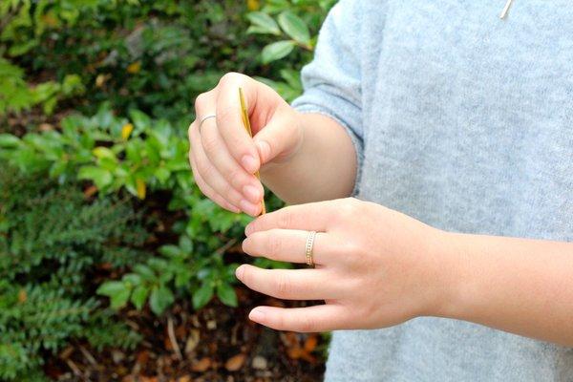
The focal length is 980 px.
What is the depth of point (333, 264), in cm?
60.1
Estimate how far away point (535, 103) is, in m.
0.690
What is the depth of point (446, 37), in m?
0.732
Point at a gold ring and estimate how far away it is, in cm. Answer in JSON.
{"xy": [309, 247], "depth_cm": 60.6}
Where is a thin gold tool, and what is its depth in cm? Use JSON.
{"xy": [250, 135], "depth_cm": 69.4}
